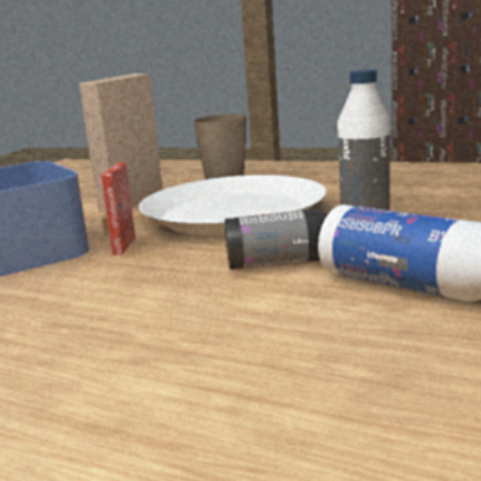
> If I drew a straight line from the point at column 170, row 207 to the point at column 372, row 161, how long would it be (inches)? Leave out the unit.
11.9
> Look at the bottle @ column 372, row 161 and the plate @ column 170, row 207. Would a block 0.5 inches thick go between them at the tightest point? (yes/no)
Yes.
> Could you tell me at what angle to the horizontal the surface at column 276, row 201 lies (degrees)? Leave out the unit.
2
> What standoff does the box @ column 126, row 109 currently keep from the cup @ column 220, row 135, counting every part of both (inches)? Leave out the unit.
2.3
